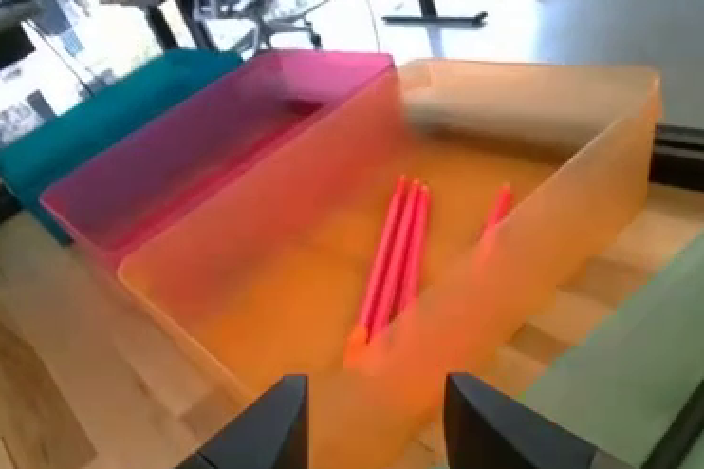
Which way is the orange bin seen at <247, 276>, left or right of the gripper jaws?
left
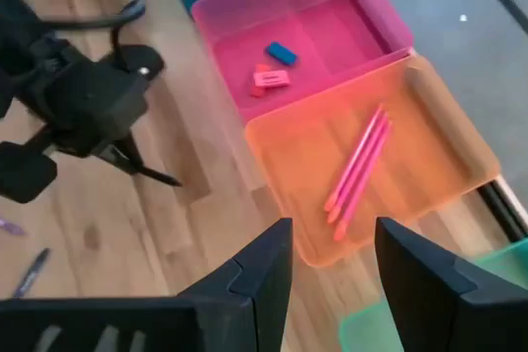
Which way is the orange bin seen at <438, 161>, left or right of the gripper jaws?
right
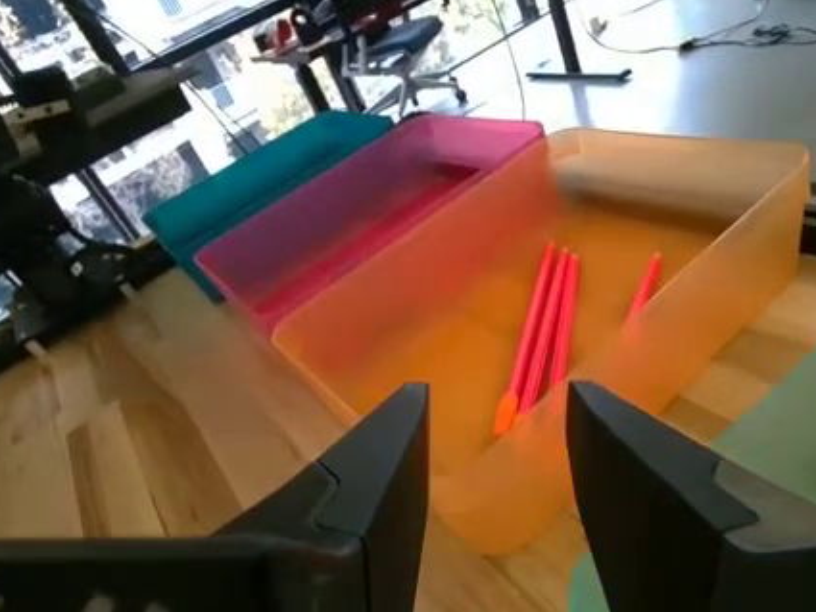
Which way is the pink pencil seen at <507, 401>, left or right of the gripper jaws?
right
